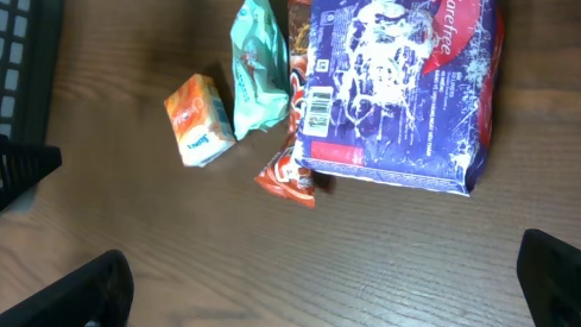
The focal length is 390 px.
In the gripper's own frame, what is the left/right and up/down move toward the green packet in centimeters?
Left by 5 centimetres, up by 0 centimetres.
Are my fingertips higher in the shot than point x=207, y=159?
Nope.
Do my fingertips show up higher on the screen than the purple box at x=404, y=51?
Nope.
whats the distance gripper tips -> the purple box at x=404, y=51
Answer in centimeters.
About 16 centimetres.
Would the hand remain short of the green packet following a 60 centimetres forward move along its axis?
Nope.
